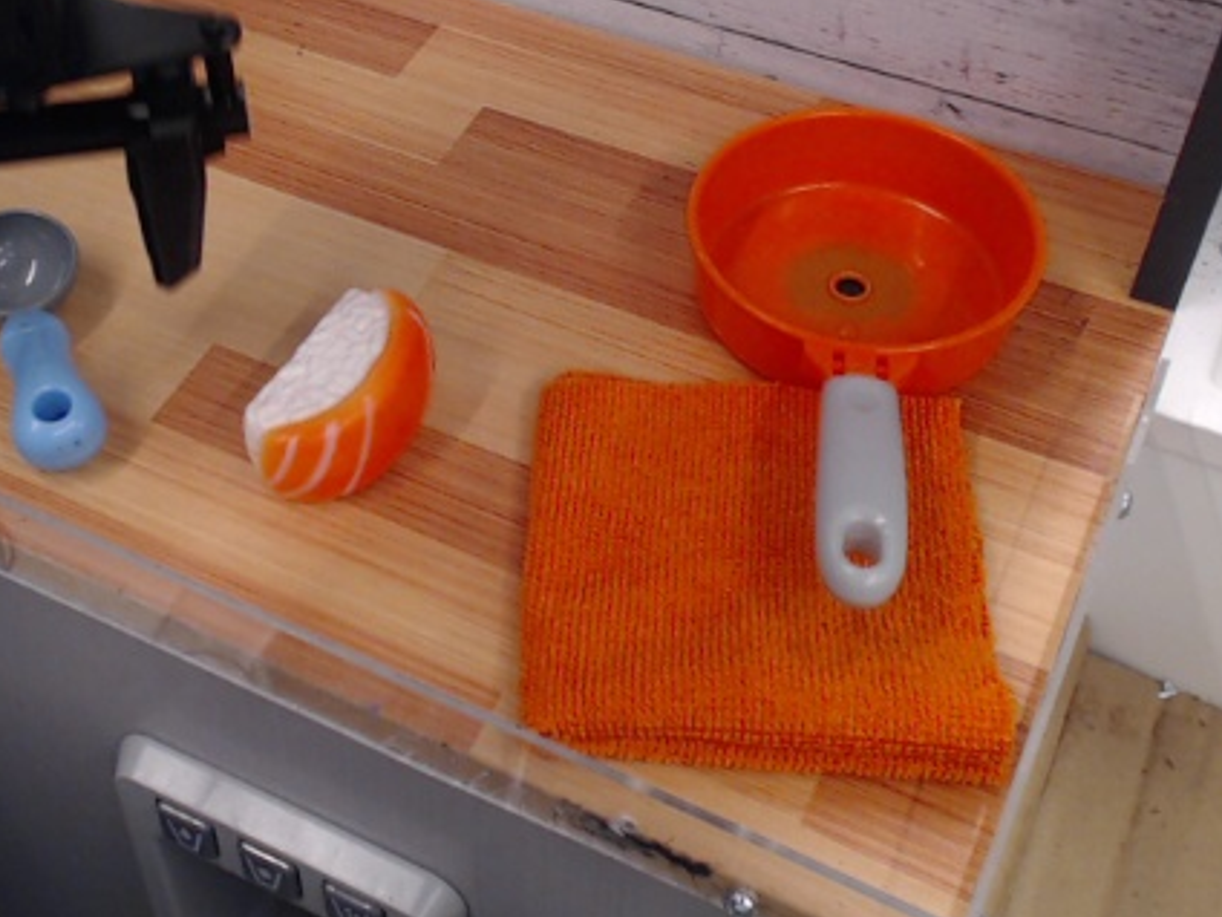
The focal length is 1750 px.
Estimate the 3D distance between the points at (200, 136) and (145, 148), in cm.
1.6
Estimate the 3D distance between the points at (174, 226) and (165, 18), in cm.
4.9
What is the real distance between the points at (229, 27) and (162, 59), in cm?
1.7
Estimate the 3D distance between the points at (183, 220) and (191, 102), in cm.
3.0
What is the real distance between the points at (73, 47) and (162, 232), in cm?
4.9
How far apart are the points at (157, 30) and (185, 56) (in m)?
0.011
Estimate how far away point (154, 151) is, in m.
0.392
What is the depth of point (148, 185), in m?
0.399
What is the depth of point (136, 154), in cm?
39.2
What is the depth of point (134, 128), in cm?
39.4
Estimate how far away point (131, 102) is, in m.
0.401
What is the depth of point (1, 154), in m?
0.399
